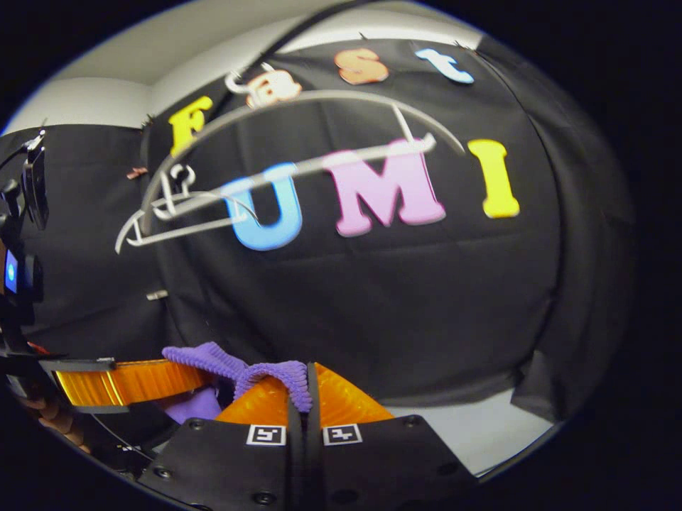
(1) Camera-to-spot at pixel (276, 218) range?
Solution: From where the picture was taken, the spot at pixel (276, 218) is about 74.8 centimeters away.
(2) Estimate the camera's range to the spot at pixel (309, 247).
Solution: As far as I can tell, the spot at pixel (309, 247) is 75.9 centimeters from the camera.
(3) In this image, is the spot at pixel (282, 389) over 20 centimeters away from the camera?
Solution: no
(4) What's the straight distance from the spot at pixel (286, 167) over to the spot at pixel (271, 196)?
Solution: The spot at pixel (271, 196) lies at a distance from the spot at pixel (286, 167) of about 12.7 centimeters.
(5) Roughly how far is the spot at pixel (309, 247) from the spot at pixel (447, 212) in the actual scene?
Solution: In the real scene, the spot at pixel (309, 247) and the spot at pixel (447, 212) are separated by 48.1 centimeters, point to point.
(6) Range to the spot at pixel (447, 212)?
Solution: The depth of the spot at pixel (447, 212) is 68.7 centimeters.
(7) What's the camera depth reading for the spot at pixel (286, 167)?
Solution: Along the camera's viewing axis, the spot at pixel (286, 167) is 70.3 centimeters out.
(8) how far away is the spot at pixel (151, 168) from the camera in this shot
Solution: The z-distance from the camera to the spot at pixel (151, 168) is 73.3 centimeters.
